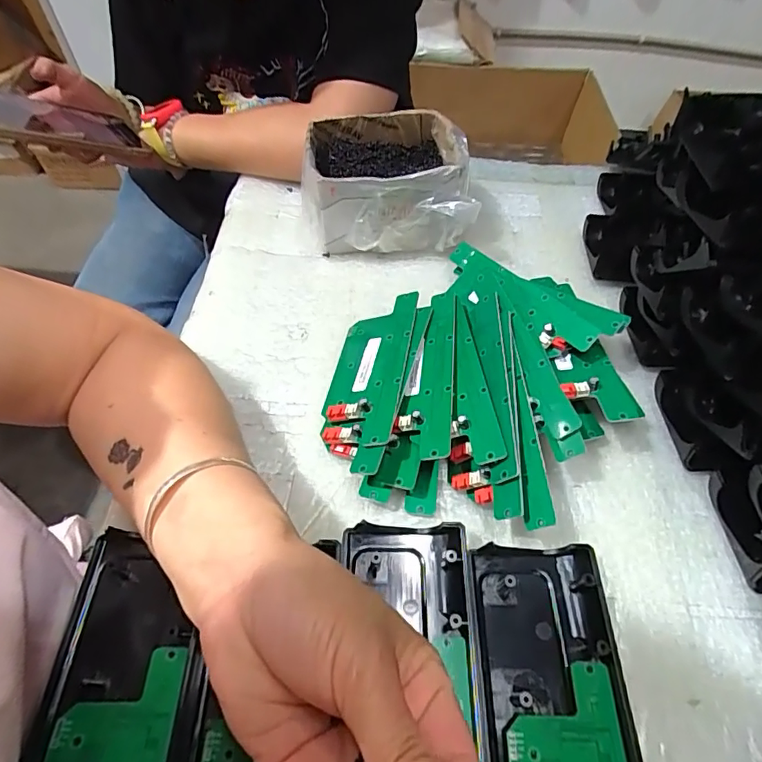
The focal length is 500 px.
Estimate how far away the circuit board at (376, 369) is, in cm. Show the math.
Edges: (412, 292), (365, 446)
True size ~ 11.2 cm
Apparent size = sqrt((412 - 365)**2 + (446 - 292)**2) = 161 px
Distance = focal length * true size / apparent size = 500 * 11.2 / 161 = 34.8 cm
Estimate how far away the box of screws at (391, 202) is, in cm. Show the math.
Edges: (302, 203), (480, 203)
True size ~ 15.6 cm
Apparent size = 480 - 302 = 178 px
Distance = focal length * true size / apparent size = 500 * 15.6 / 178 = 43.8 cm
